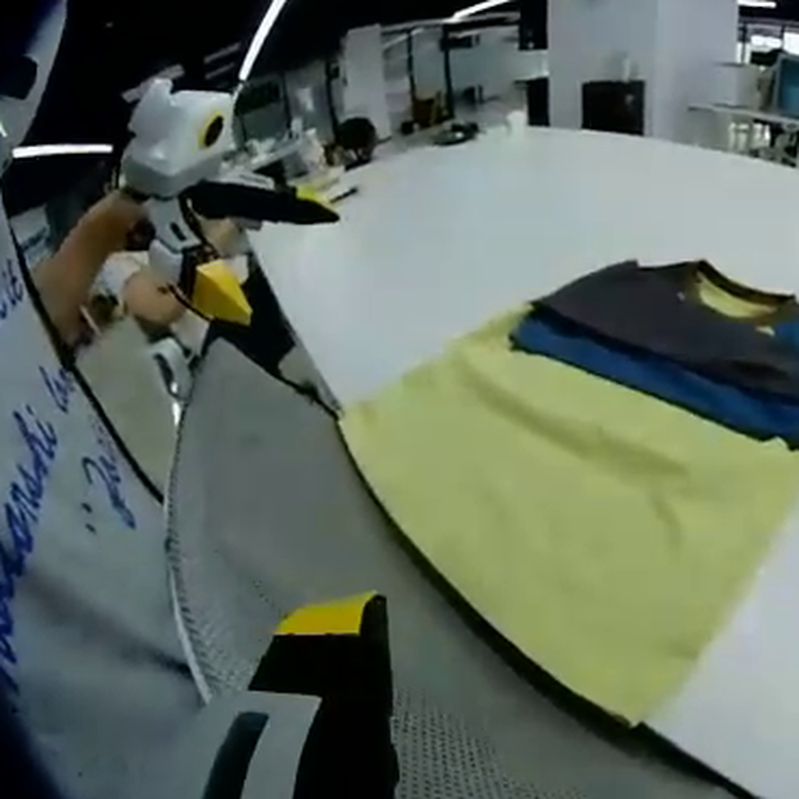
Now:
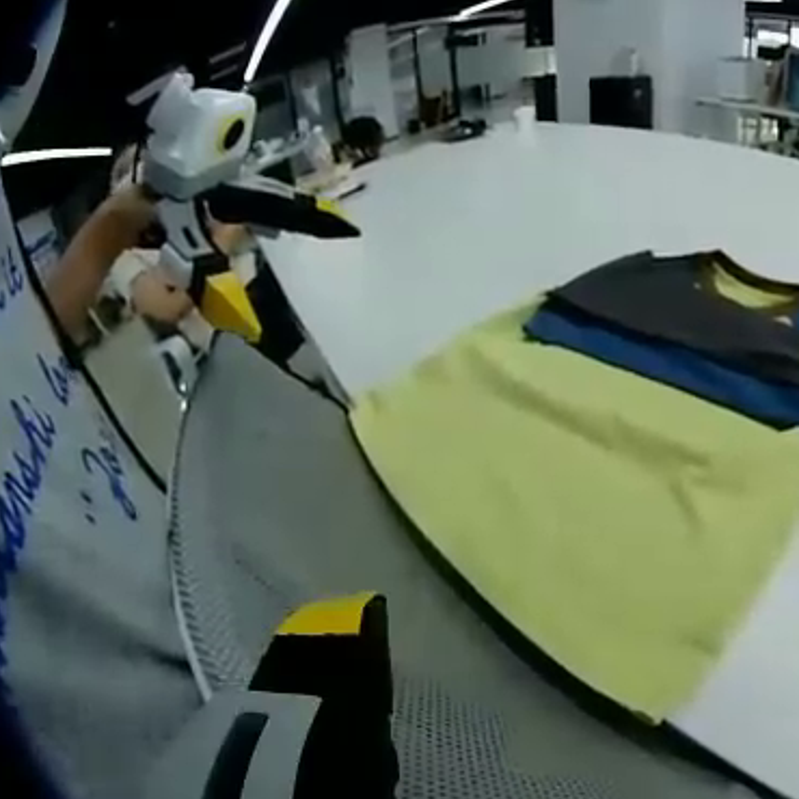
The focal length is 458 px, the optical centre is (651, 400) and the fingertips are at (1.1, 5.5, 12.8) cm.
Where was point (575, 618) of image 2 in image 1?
[557, 624]
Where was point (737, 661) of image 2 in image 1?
[714, 666]
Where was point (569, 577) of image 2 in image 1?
[551, 584]
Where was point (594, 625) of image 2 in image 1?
[576, 630]
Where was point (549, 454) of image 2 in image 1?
[534, 464]
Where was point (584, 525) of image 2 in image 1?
[567, 534]
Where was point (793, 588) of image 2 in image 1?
[771, 595]
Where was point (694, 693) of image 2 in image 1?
[672, 696]
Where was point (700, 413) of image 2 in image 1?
[682, 424]
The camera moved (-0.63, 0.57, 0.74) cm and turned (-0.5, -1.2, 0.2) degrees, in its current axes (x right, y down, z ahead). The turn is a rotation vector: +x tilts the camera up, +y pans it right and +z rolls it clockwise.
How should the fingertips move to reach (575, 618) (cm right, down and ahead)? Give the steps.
In image 1: (557, 624)
Lens distortion: too large to triangulate
Depth by eye ~ 23.9 cm
Right of the camera ~ -4.3 cm
Down from the camera ~ 12.5 cm
Offset = (right, down, depth) - fingertips = (-4.3, 12.5, 23.9) - (1.1, 5.5, 12.8) = (-5.4, 7.0, 11.1) cm
Is that point where the fingertips would close? no
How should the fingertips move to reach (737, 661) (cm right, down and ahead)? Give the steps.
In image 1: (714, 666)
Lens distortion: too large to triangulate
Depth by eye ~ 22.3 cm
Right of the camera ~ 4.8 cm
Down from the camera ~ 14.6 cm
Offset = (right, down, depth) - fingertips = (4.8, 14.6, 22.3) - (1.1, 5.5, 12.8) = (3.7, 9.1, 9.5) cm
Is that point where the fingertips would close? no
